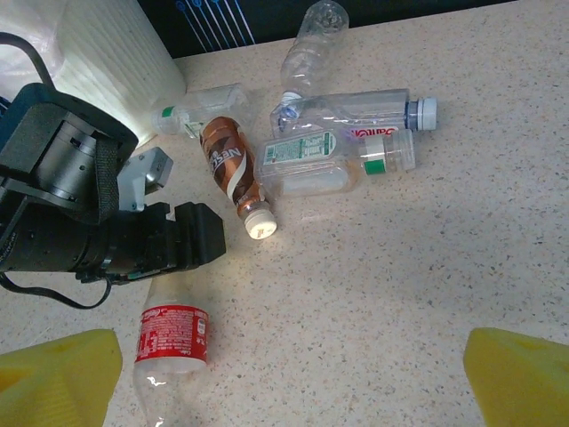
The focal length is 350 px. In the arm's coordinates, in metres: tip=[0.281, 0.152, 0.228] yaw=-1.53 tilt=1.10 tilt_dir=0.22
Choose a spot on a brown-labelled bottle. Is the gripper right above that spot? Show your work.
Brown-labelled bottle: at (233, 169)
Spot straight below the gripper: (389, 417)
Gap right in the picture ~ -0.122 m
Gap up in the picture ~ 0.242 m
Picture right, in the arm's axes = (cos(yaw), sin(yaw)) = (cos(-1.53), sin(-1.53)) = (0.041, -0.999)
Picture up, in the arm's axes = (-sin(yaw), cos(yaw)) = (0.999, 0.041)
Move = gap right * picture right + gap up * picture up = -0.122 * (0.041, -0.999) + 0.242 * (0.999, 0.041) = (0.237, 0.132) m
New position = tip + move = (0.281, 0.152) + (0.237, 0.132) = (0.518, 0.284) m
Distance to move = sqrt(0.237**2 + 0.132**2) = 0.271 m
Lined up (within 0.02 m)? 0.271 >= 0.02, so no
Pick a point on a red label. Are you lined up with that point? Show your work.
Red label: at (173, 338)
Spot straight below the gripper: (389, 417)
Gap right in the picture ~ -0.163 m
Gap up in the picture ~ 0.061 m
Picture right, in the arm's axes = (cos(yaw), sin(yaw)) = (cos(-1.53), sin(-1.53)) = (0.041, -0.999)
Picture up, in the arm's axes = (-sin(yaw), cos(yaw)) = (0.999, 0.041)
Move = gap right * picture right + gap up * picture up = -0.163 * (0.041, -0.999) + 0.061 * (0.999, 0.041) = (0.054, 0.165) m
New position = tip + move = (0.281, 0.152) + (0.054, 0.165) = (0.335, 0.317) m
Distance to move = sqrt(0.054**2 + 0.165**2) = 0.174 m
Lined up (within 0.02 m)? 0.174 >= 0.02, so no
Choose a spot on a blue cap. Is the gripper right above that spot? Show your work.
Blue cap: at (428, 114)
Spot straight below the gripper: (389, 417)
Gap right in the picture ~ 0.089 m
Gap up in the picture ~ 0.257 m
Picture right, in the arm's axes = (cos(yaw), sin(yaw)) = (cos(-1.53), sin(-1.53)) = (0.041, -0.999)
Picture up, in the arm's axes = (-sin(yaw), cos(yaw)) = (0.999, 0.041)
Move = gap right * picture right + gap up * picture up = 0.089 * (0.041, -0.999) + 0.257 * (0.999, 0.041) = (0.260, -0.078) m
New position = tip + move = (0.281, 0.152) + (0.260, -0.078) = (0.541, 0.074) m
Distance to move = sqrt(0.260**2 + (-0.078)**2) = 0.271 m
Lined up (within 0.02 m)? 0.271 >= 0.02, so no
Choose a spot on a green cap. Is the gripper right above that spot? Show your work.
Green cap: at (374, 166)
Spot straight below the gripper: (389, 417)
Gap right in the picture ~ 0.027 m, after correcting for the viewing angle (in raw pixels, the point is left of the landing spot)
Gap up in the picture ~ 0.213 m
Picture right, in the arm's axes = (cos(yaw), sin(yaw)) = (cos(-1.53), sin(-1.53)) = (0.041, -0.999)
Picture up, in the arm's axes = (-sin(yaw), cos(yaw)) = (0.999, 0.041)
Move = gap right * picture right + gap up * picture up = 0.027 * (0.041, -0.999) + 0.213 * (0.999, 0.041) = (0.214, -0.018) m
New position = tip + move = (0.281, 0.152) + (0.214, -0.018) = (0.495, 0.134) m
Distance to move = sqrt(0.214**2 + (-0.018)**2) = 0.215 m
Lined up (within 0.02 m)? 0.215 >= 0.02, so no
